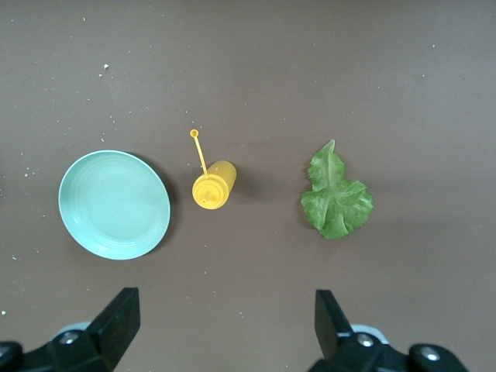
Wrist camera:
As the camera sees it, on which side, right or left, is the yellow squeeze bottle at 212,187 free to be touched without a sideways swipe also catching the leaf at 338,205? left
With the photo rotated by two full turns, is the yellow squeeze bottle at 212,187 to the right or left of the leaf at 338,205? left
